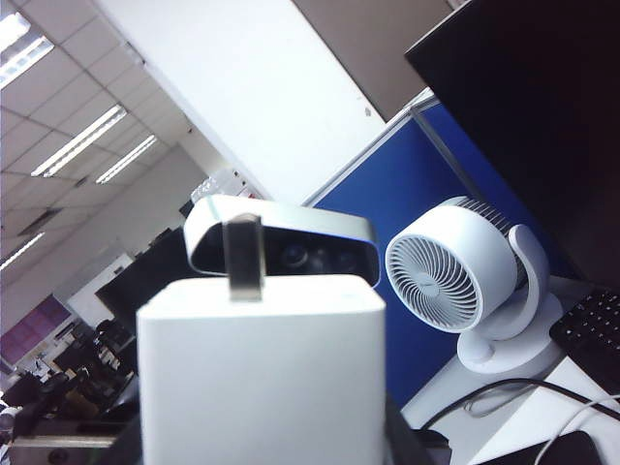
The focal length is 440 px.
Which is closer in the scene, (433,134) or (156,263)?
(156,263)

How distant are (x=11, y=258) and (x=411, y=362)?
4.26 metres

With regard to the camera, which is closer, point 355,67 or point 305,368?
point 305,368

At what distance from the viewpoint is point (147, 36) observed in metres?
1.61

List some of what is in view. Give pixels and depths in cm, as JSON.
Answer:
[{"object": "white fan", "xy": [465, 290], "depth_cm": 63.4}]

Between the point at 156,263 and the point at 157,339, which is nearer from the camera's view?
the point at 157,339

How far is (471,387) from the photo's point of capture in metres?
0.70

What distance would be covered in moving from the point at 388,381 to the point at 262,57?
1380mm

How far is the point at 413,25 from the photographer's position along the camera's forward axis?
1898 millimetres

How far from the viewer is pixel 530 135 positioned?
0.41 meters

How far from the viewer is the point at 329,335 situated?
0.08 meters

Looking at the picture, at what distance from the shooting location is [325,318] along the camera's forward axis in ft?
0.27

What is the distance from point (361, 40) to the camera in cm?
185.8

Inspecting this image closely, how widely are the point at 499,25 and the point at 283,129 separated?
4.844 ft

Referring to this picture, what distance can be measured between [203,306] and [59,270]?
15.056 feet

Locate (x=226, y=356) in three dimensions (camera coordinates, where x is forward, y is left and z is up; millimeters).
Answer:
(78, 16, -22)

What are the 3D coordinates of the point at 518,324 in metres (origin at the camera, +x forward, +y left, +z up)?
(0.674, -0.310, -0.142)

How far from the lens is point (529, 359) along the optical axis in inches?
24.84
